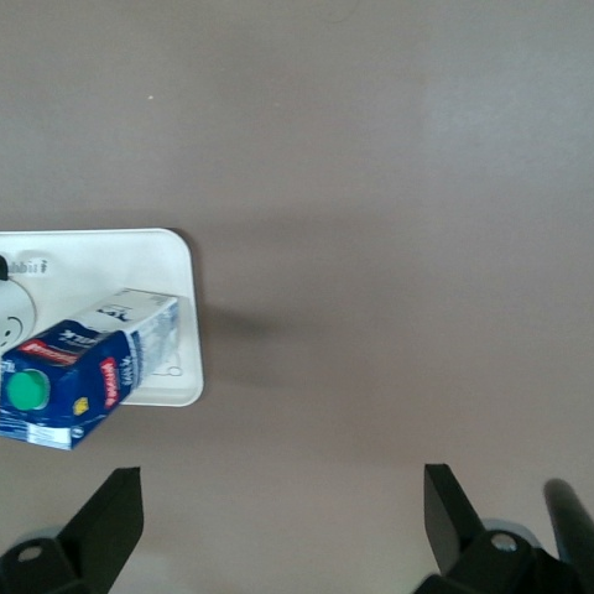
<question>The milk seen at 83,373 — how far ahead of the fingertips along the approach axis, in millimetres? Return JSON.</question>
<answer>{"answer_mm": 233}</answer>
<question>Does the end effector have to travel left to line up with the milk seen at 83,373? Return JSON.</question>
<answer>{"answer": true}</answer>
